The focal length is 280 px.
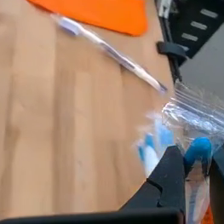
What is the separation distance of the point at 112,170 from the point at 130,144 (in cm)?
4.4

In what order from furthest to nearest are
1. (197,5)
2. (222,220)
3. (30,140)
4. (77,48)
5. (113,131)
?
(197,5)
(77,48)
(113,131)
(30,140)
(222,220)

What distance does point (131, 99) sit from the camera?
0.396 m

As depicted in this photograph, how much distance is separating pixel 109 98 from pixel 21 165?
0.456 ft

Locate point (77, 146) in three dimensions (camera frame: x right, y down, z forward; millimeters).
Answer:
(-37, 40, 333)

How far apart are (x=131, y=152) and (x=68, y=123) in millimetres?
85

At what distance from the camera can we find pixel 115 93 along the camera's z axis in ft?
1.287

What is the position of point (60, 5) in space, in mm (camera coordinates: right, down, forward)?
(-74, -160, 435)

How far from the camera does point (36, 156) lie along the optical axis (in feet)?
1.030

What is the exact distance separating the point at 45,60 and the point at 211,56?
178.8cm

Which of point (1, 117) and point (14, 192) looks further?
point (1, 117)

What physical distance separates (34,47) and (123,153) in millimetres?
181

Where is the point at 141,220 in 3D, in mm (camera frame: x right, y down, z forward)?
(4, 14, 37)

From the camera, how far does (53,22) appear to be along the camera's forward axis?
418 mm

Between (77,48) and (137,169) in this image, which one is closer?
(137,169)

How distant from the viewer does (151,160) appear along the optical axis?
259 millimetres

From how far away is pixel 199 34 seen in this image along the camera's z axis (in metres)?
0.694

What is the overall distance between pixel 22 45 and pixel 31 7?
7.3 cm

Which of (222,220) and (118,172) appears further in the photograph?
(118,172)

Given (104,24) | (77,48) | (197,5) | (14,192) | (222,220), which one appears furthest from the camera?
(197,5)

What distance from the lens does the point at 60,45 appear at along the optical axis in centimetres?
40.1

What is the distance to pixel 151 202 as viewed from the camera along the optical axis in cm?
6.4

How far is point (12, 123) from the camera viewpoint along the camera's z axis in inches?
12.74
